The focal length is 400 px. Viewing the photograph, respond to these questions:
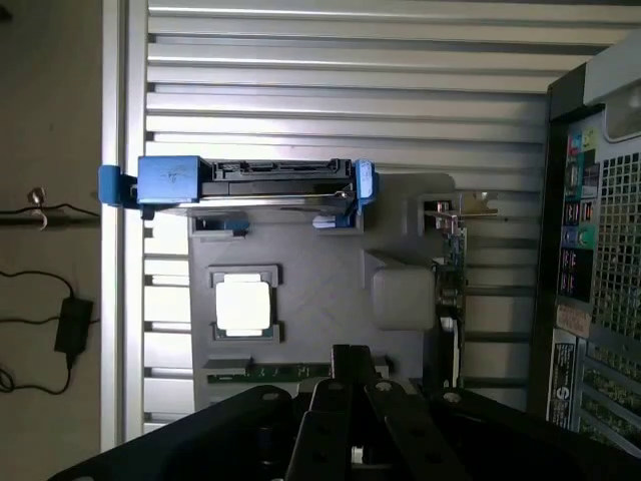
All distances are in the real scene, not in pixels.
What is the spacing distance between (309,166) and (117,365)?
0.902ft

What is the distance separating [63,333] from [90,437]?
356 millimetres

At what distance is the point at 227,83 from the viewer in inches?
12.93

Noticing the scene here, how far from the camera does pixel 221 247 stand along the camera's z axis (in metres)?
0.322

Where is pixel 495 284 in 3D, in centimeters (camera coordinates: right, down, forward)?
(14.7, 3.3, 33.0)

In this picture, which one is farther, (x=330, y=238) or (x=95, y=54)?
(x=95, y=54)

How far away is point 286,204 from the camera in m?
0.177

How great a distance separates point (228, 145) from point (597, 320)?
30.1 cm

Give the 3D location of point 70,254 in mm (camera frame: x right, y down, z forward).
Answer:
(-782, 28, 1226)

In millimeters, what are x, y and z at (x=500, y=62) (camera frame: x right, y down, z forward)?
(149, -151, 322)

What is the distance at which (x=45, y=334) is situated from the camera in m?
1.252

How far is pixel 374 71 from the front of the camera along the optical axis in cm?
32.5

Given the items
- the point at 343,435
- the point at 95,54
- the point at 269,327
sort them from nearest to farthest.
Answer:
the point at 343,435 < the point at 269,327 < the point at 95,54

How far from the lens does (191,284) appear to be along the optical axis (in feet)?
1.068

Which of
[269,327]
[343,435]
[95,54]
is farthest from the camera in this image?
[95,54]

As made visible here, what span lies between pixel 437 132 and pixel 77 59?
1321 mm

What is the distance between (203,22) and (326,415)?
34.2 cm

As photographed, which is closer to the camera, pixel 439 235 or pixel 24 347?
pixel 439 235

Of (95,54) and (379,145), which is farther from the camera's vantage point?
(95,54)

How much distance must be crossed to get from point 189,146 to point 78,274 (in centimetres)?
112.2

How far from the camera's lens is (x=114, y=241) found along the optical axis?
332mm

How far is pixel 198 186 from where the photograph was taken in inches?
6.60

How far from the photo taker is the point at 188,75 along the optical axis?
12.96 inches
